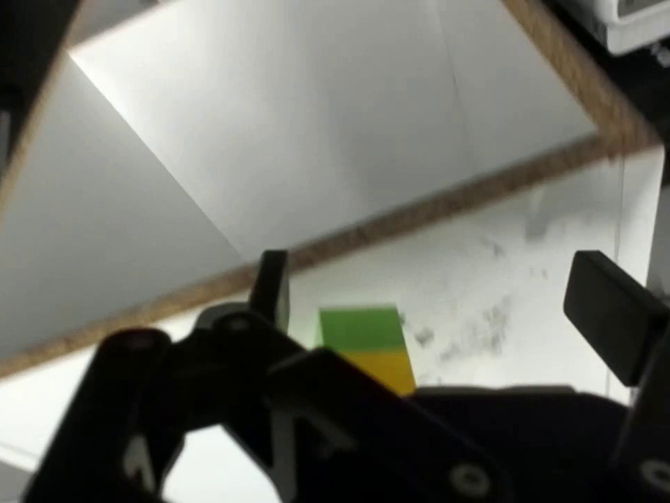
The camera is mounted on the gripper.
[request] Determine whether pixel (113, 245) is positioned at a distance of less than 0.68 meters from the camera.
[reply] Yes
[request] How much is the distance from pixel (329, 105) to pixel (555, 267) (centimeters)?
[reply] Close to 31.1 centimeters.
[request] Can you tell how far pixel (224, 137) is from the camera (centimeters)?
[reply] Approximately 47.2 centimeters.
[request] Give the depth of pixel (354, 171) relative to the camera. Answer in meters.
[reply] I'd estimate 0.513 meters.
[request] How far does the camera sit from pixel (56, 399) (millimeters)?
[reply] Somewhere near 224 millimeters.
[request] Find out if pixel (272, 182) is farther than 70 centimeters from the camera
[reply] No
